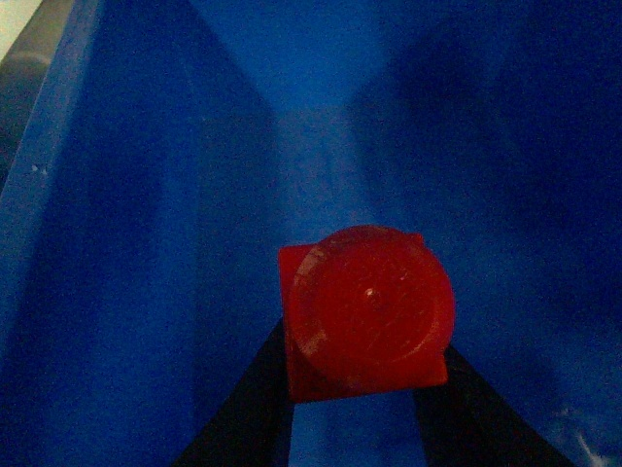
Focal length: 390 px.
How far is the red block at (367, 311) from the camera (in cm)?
7.5
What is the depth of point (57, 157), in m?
0.148
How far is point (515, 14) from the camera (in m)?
0.340
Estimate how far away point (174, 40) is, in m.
0.310
